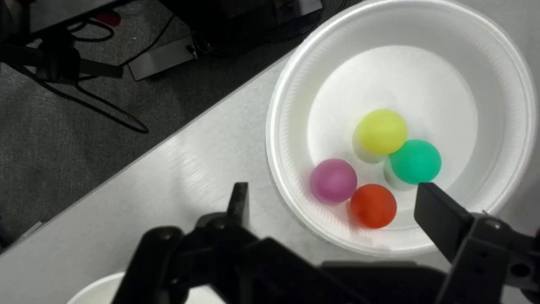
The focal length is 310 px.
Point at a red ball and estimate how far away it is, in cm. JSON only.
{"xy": [373, 206], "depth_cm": 25.8}
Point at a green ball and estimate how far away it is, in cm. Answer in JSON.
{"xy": [415, 161], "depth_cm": 25.7}
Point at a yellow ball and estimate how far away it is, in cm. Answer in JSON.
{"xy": [383, 126], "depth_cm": 25.4}
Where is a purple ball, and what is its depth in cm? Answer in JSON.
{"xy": [332, 182], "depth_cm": 25.7}
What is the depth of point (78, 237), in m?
0.313
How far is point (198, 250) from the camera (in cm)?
11.1
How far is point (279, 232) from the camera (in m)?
0.308
